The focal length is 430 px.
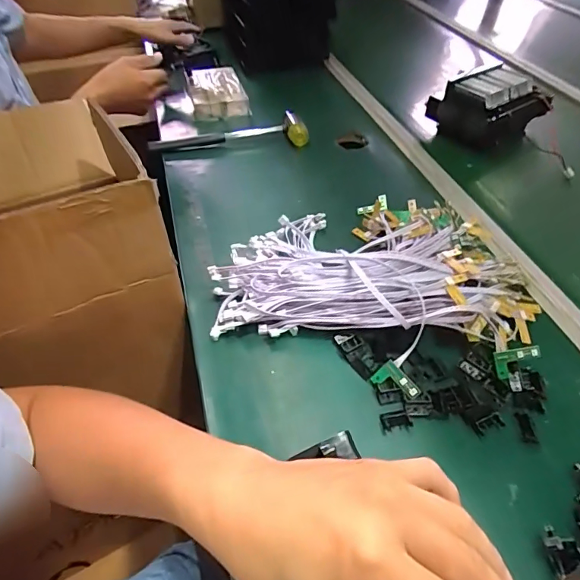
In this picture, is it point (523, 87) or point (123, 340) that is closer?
point (123, 340)

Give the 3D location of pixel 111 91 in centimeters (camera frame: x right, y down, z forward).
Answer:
(-28.0, -31.1, 67.2)

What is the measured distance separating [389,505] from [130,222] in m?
0.337

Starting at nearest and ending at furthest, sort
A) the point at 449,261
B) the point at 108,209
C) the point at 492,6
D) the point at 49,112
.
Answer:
1. the point at 108,209
2. the point at 449,261
3. the point at 49,112
4. the point at 492,6

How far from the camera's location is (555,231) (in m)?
0.737

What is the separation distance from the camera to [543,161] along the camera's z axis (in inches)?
28.57

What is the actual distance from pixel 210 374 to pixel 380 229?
0.291 meters

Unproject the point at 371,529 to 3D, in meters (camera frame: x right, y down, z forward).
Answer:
(0.031, 0.092, 0.164)

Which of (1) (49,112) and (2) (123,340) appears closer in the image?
(2) (123,340)

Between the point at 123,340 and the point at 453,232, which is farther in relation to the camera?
the point at 453,232

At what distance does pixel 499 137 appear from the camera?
0.727 meters

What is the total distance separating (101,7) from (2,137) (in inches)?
41.66

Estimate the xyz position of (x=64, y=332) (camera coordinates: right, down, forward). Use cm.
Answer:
(-22.5, 4.2, 43.0)

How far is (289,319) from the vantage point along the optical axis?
460 millimetres

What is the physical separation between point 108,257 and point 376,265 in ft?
0.911

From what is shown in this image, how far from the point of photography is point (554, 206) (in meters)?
0.730

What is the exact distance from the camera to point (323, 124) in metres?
0.787

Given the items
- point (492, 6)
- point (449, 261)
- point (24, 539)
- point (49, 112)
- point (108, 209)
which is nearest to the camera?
point (108, 209)

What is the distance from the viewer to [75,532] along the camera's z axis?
2.220 feet

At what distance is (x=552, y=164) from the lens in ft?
2.368

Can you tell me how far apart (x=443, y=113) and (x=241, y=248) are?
1.589ft

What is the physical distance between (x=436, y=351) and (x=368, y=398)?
8.9 cm

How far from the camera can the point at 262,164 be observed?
2.356ft
